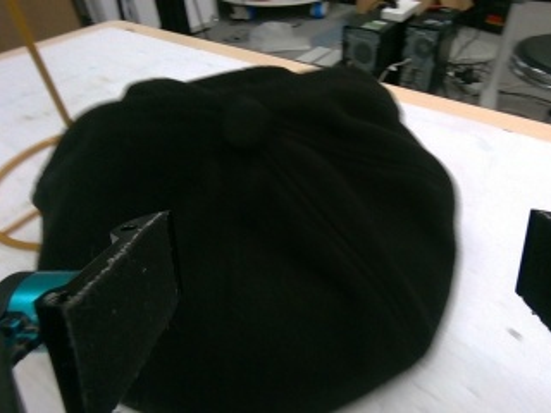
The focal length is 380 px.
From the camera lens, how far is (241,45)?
91.07 inches

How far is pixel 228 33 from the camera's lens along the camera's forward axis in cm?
250.3

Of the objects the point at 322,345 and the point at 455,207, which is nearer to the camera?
the point at 322,345

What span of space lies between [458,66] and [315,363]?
2004mm

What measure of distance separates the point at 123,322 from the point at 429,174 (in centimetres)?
15.3

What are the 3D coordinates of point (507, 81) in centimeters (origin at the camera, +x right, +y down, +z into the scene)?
(105.9, -57.2, 161.8)

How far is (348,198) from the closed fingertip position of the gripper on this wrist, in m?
0.050

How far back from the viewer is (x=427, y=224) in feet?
0.574

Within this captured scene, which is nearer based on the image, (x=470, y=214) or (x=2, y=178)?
(x=470, y=214)

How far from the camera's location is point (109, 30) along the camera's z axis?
59.9cm

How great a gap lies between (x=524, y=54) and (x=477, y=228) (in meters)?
0.843

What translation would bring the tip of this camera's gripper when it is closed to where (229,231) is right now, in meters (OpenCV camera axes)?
(-0.037, 0.004, 0.045)

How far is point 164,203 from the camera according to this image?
0.159m

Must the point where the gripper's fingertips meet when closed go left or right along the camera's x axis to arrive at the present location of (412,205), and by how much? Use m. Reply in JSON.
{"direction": "right", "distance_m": 0.046}

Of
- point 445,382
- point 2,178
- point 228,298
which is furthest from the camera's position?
point 2,178

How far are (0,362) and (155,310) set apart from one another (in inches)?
1.25

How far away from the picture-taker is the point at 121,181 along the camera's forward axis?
6.38 inches

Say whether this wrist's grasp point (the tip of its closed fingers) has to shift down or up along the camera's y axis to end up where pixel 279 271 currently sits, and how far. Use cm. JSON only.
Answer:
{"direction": "down", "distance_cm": 2.0}

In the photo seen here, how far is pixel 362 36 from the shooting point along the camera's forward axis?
4.704 feet

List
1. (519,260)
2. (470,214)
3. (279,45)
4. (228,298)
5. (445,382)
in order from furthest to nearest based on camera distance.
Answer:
(279,45), (470,214), (519,260), (445,382), (228,298)

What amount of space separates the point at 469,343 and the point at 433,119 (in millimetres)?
231

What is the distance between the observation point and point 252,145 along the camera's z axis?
0.152 metres

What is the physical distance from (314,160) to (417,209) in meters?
0.057

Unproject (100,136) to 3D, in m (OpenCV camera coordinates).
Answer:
(-0.074, -0.030, 0.167)

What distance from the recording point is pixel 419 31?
4.822 feet

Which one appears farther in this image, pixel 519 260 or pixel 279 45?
pixel 279 45

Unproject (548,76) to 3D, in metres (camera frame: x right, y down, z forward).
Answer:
(0.609, -0.291, 0.780)
